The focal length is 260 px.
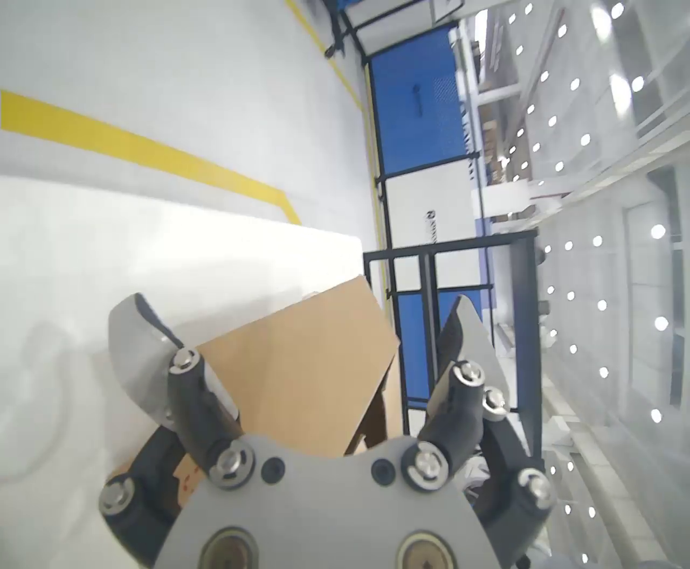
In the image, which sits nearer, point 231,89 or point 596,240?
point 231,89

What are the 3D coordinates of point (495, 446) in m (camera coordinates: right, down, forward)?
(0.048, 0.045, 0.071)

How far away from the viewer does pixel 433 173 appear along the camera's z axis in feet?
8.901

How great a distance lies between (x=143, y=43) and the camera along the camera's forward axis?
0.800 meters

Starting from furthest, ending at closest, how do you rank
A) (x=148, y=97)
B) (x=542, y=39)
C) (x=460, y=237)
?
(x=542, y=39)
(x=460, y=237)
(x=148, y=97)

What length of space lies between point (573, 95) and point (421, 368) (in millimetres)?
4395

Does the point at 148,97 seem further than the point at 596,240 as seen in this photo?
No

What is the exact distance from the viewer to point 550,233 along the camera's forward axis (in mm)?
4846

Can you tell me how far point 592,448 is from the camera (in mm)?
3607

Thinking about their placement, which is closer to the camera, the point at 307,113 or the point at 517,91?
the point at 307,113

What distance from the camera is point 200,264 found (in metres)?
0.271

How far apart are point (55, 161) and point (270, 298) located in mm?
738

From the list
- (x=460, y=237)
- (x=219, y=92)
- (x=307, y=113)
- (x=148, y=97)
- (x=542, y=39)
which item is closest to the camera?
(x=148, y=97)

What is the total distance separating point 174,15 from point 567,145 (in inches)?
202.31

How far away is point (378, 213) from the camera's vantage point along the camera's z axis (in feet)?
9.719

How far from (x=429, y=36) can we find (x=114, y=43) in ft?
10.409

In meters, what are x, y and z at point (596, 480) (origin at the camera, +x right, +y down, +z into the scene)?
(3.896, 2.796, 3.320)

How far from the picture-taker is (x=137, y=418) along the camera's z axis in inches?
8.12

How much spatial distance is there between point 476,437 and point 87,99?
1106mm

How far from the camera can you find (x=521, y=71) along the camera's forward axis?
12.135ft

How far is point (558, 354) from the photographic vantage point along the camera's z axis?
4.814 m

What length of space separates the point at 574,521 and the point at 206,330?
6137mm

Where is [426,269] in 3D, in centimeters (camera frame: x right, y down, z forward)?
(36.2, -7.4, 96.5)
